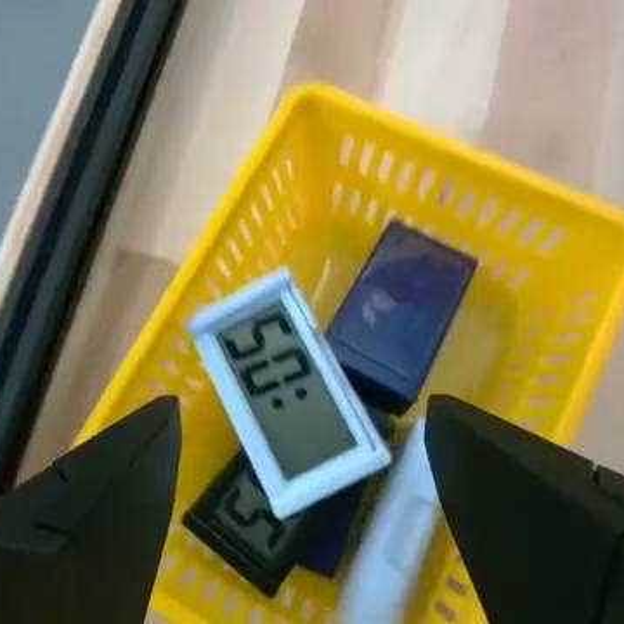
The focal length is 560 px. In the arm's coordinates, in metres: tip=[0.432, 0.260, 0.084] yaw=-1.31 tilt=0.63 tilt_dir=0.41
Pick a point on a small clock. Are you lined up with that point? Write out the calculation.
Small clock: at (314, 448)
Spot straight below the gripper: (312, 431)
Offset right in the picture ≈ 0.000 m
Offset up in the picture ≈ -0.005 m
Picture right, in the arm's axes = (cos(yaw), sin(yaw)) = (cos(-1.31), sin(-1.31)) = (0.258, -0.966)
Picture up, in the arm's axes = (-sin(yaw), cos(yaw)) = (0.966, 0.258)
Move = offset right × picture right + offset up × picture up = 0.000 × (0.258, -0.966) + (-0.005) × (0.966, 0.258) = (-0.005, -0.001) m
Goal = tip + move = (0.432, 0.260) + (-0.005, -0.001) = (0.427, 0.259) m
Length of the move = √((-0.005)² + (-0.001)²) = 0.005 m
Lined up (within 0.02 m)? 0.005 < 0.02, so yes
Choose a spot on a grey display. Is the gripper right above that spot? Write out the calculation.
Grey display: at (283, 387)
Spot straight below the gripper: (312, 431)
Offset right in the picture ≈ -0.008 m
Offset up in the picture ≈ 0.012 m
Picture right, in the arm's axes = (cos(yaw), sin(yaw)) = (cos(-1.31), sin(-1.31)) = (0.258, -0.966)
Picture up, in the arm's axes = (-sin(yaw), cos(yaw)) = (0.966, 0.258)
Move = offset right × picture right + offset up × picture up = -0.008 × (0.258, -0.966) + 0.012 × (0.966, 0.258) = (0.010, 0.011) m
Goal = tip + move = (0.432, 0.260) + (0.010, 0.011) = (0.442, 0.271) m
Length of the move = √(0.010² + 0.011²) = 0.015 m
Lined up (within 0.02 m)? 0.015 < 0.02, so yes
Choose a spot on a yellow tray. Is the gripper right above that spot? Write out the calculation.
Yellow tray: at (349, 170)
Spot straight below the gripper: (312, 431)
Offset right in the picture ≈ 0.014 m
Offset up in the picture ≈ 0.087 m
Picture right, in the arm's axes = (cos(yaw), sin(yaw)) = (cos(-1.31), sin(-1.31)) = (0.258, -0.966)
Picture up, in the arm's axes = (-sin(yaw), cos(yaw)) = (0.966, 0.258)
Move = offset right × picture right + offset up × picture up = 0.014 × (0.258, -0.966) + 0.087 × (0.966, 0.258) = (0.088, 0.009) m
Goal = tip + move = (0.432, 0.260) + (0.088, 0.009) = (0.520, 0.269) m
Length of the move = √(0.088² + 0.009²) = 0.088 m
Lined up (within 0.02 m)? 0.088 ≥ 0.02, so no
